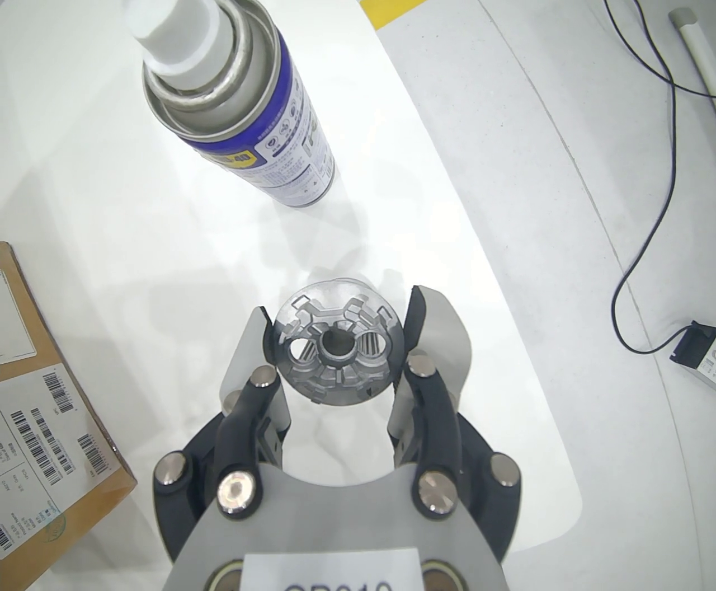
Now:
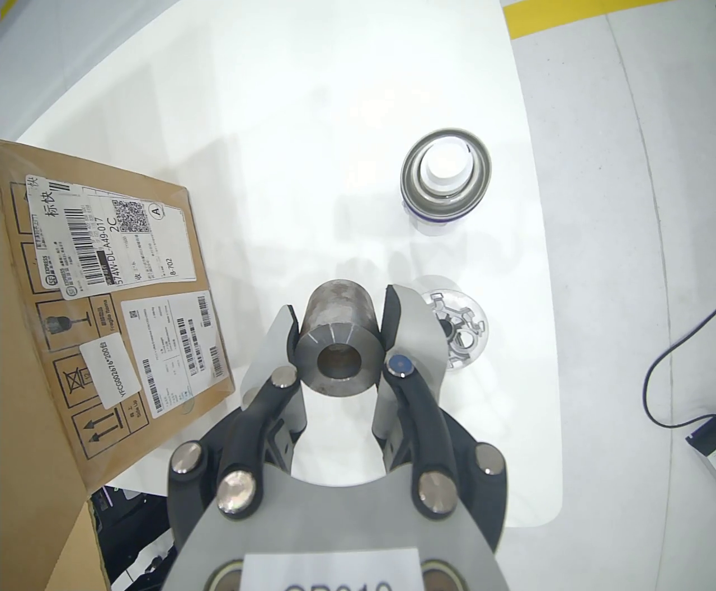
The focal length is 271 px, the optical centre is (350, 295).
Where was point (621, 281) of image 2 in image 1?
[555, 227]
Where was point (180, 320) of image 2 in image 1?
[16, 414]
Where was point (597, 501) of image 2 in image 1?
[607, 448]
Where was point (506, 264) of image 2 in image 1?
[407, 216]
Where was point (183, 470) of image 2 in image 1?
on the gripper
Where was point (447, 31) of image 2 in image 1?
out of view
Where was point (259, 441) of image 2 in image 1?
on the gripper
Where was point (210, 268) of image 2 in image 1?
[58, 334]
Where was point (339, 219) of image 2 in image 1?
[189, 222]
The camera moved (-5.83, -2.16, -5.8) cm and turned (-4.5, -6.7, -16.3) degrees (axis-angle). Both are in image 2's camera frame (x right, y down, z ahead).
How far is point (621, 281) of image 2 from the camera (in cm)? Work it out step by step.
Same point in image 1: (555, 227)
Lens distortion: too large to triangulate
Depth by eye: about 66.3 cm
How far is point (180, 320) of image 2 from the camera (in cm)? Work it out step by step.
Same point in image 1: (16, 414)
Lens distortion: too large to triangulate
Depth by eye: about 25.5 cm
